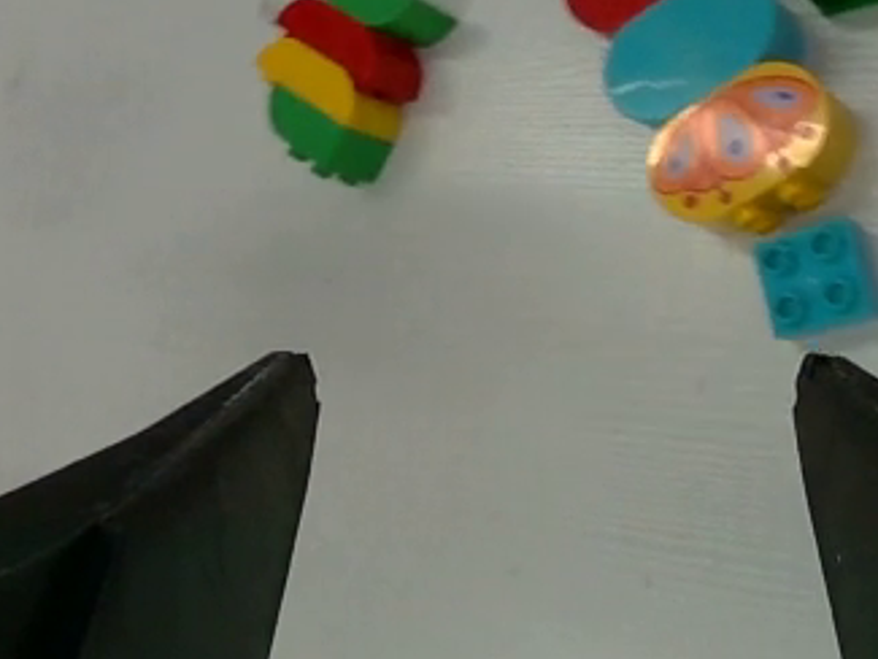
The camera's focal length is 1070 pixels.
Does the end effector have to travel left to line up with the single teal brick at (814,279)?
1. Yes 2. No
2
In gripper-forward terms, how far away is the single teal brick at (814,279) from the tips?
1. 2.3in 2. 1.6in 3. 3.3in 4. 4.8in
4
